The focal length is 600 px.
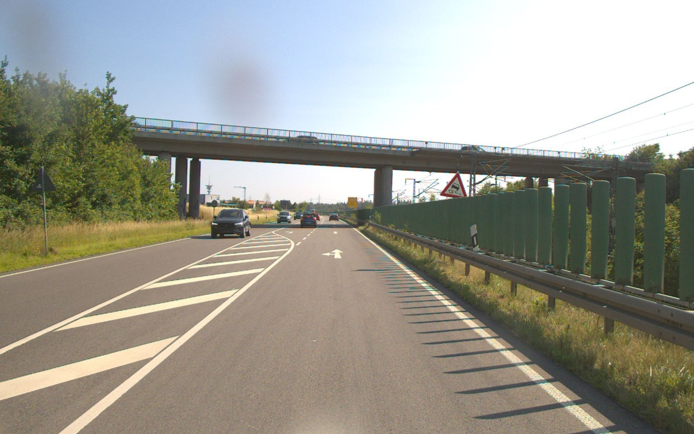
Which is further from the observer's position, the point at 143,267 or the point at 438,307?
the point at 143,267

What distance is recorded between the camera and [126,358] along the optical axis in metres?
6.30

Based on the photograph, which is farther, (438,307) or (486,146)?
(486,146)

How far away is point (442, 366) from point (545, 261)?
14.1 feet

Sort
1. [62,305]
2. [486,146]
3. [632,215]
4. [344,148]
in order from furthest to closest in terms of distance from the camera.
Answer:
[486,146] > [344,148] > [62,305] > [632,215]

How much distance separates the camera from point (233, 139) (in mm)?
58560

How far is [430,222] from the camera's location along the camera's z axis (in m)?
21.2

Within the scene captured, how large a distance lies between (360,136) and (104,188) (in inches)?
1360

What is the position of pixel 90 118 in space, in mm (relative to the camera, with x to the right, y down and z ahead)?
(-13551, -4964, 31947)

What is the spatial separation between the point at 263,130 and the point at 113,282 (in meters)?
48.2

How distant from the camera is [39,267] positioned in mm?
16303

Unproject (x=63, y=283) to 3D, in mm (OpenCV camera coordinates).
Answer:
(-5921, 1324, 12688)

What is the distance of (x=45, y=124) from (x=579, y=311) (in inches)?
1058

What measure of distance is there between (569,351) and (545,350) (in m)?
0.33

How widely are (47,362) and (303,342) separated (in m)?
2.70

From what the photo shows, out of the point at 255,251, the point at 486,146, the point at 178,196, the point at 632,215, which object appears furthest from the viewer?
the point at 486,146

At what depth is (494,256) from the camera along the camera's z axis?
13325 mm

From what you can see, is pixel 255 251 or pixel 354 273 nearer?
pixel 354 273

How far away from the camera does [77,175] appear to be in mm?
27746

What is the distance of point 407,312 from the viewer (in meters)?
9.47

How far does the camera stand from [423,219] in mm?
23172

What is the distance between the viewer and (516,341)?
732 cm

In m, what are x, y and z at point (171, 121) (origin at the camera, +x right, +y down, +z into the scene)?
(-16.28, -8.41, 56.05)
